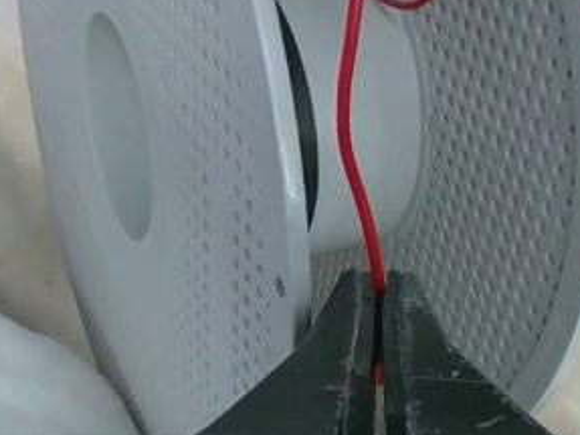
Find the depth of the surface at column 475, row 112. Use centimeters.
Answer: The surface at column 475, row 112 is at a depth of 18.8 cm.
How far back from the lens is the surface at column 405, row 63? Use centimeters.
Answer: The surface at column 405, row 63 lies at roughly 20.2 cm from the camera.
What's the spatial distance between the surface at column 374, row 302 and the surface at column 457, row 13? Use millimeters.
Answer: The surface at column 374, row 302 and the surface at column 457, row 13 sit about 82 mm from each other.
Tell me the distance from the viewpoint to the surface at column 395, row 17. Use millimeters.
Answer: The camera is separated from the surface at column 395, row 17 by 201 mm.
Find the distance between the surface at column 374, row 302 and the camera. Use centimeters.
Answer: The surface at column 374, row 302 sits 13.2 cm from the camera.
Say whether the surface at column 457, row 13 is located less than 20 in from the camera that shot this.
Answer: yes
